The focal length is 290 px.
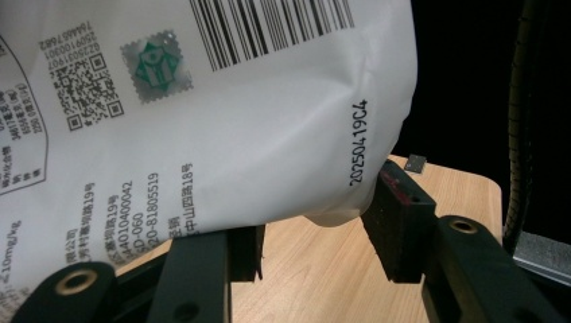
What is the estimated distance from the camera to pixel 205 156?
0.065 m

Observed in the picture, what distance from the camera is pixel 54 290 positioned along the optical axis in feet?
0.162

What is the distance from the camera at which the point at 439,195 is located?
12.27 inches

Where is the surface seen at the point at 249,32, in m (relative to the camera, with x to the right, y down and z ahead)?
(-0.008, -0.028, 0.063)

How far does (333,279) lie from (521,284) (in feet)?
0.609

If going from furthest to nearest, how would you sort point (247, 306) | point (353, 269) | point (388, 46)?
point (353, 269) → point (247, 306) → point (388, 46)

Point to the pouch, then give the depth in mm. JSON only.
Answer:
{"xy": [202, 115], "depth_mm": 67}

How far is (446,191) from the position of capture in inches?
12.50

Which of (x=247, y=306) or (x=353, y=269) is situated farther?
(x=353, y=269)

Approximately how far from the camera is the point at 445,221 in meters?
0.070

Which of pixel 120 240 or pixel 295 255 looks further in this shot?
pixel 295 255

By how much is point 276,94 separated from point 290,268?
7.74 inches

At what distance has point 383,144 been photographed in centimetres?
6.7

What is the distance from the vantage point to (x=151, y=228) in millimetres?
63

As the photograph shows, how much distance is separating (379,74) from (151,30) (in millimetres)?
51

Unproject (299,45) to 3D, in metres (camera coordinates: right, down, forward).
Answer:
(0.003, -0.024, 0.061)

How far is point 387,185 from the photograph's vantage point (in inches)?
3.03
